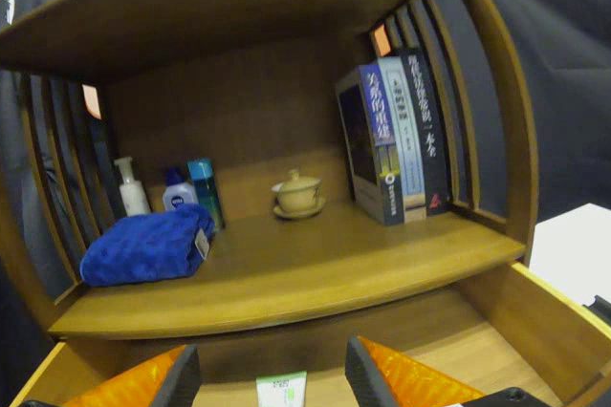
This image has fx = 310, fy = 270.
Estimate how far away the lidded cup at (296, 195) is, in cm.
53.8
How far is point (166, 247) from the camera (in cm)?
38.1
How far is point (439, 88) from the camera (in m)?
0.35
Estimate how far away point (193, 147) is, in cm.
59.9
